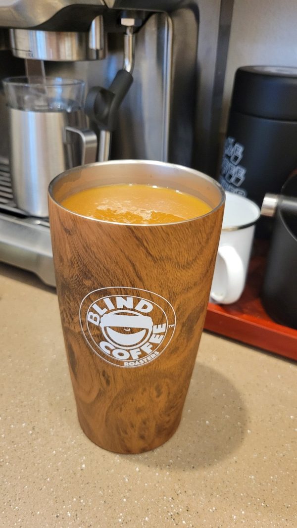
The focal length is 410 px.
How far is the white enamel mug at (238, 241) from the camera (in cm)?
44.7
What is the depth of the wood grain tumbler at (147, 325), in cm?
27.5
